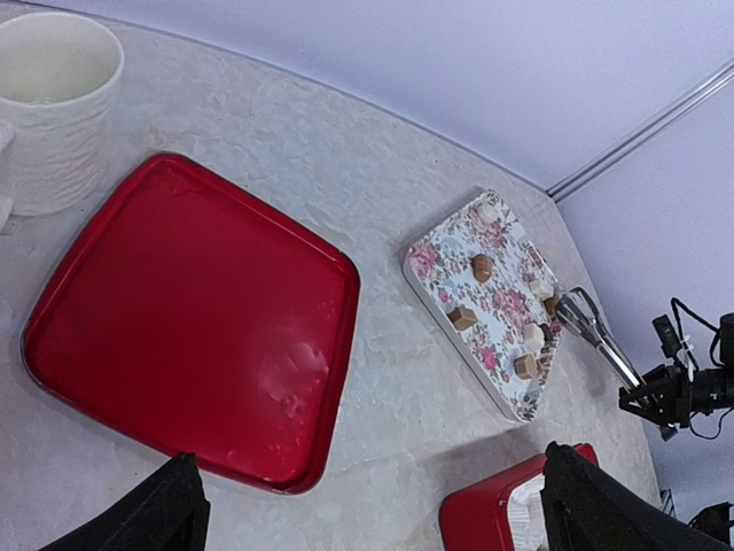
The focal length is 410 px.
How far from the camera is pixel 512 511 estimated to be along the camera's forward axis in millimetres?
277

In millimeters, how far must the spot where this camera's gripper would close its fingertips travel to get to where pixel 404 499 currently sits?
197

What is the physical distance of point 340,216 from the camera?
1.166ft

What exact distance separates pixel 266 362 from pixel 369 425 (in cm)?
8.6

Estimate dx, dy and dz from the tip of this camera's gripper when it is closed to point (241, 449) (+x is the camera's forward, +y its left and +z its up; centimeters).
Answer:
(11.5, 7.3, -4.7)

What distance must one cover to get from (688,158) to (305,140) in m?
0.805

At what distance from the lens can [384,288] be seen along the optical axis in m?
0.348

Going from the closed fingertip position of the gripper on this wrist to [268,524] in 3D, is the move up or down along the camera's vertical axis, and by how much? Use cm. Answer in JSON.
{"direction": "down", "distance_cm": 8.9}

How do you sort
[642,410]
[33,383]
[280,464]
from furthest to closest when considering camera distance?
1. [642,410]
2. [280,464]
3. [33,383]

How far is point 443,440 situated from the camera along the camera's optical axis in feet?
1.006

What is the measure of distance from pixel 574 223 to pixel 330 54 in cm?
69.9

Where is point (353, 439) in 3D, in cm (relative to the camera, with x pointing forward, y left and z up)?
(25.9, 1.0, -10.9)

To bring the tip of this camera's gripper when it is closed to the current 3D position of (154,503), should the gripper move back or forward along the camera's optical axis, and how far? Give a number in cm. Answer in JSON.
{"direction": "back", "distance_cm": 2.6}

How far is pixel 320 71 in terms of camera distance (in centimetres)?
46.4

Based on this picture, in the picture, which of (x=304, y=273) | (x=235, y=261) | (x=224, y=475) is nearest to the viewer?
(x=224, y=475)

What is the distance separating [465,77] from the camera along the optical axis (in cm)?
53.0

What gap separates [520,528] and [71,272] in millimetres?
373

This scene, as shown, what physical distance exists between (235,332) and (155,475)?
0.169m

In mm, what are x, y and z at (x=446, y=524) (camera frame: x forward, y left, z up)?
(259, -58, -184)

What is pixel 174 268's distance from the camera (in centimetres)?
23.4

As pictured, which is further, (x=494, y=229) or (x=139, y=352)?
(x=494, y=229)

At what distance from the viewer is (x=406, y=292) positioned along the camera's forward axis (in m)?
0.364

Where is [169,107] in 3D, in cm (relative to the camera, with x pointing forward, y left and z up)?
(28.7, 16.4, 13.9)

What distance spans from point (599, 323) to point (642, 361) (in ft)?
1.156

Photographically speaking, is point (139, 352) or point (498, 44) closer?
point (139, 352)

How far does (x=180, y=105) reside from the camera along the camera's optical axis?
0.972 ft

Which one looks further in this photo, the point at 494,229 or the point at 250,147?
the point at 494,229
